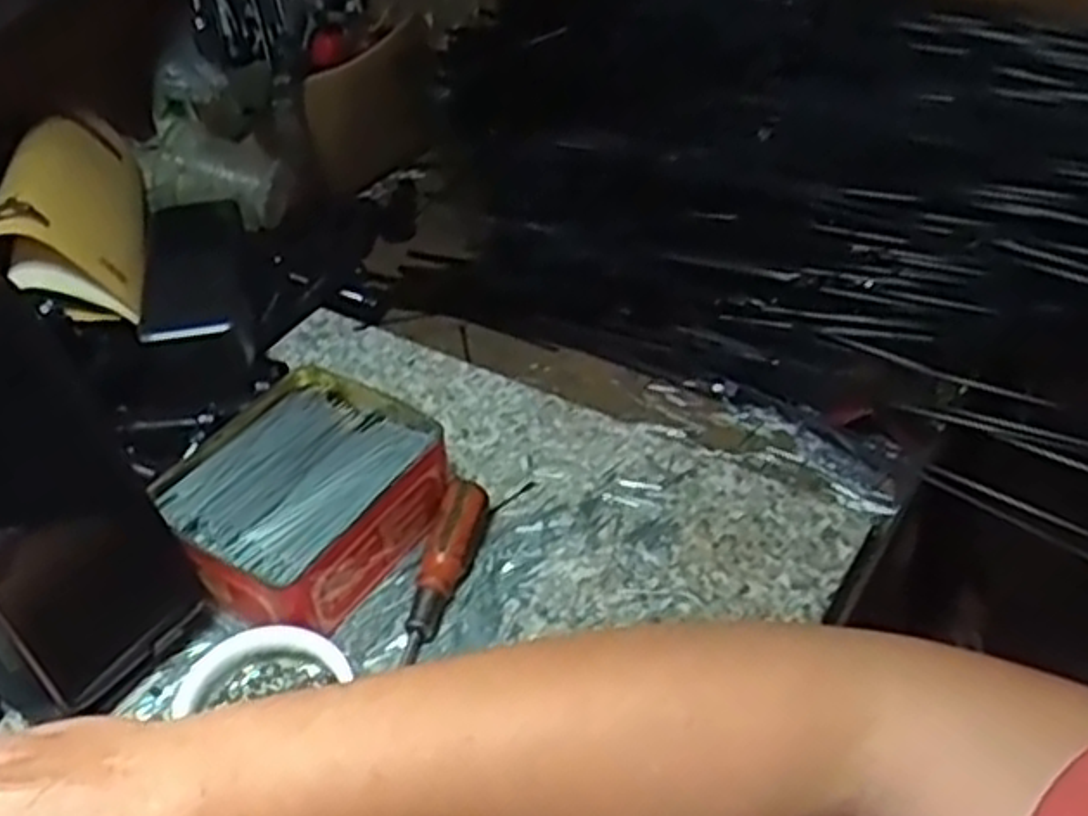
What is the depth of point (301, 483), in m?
0.493
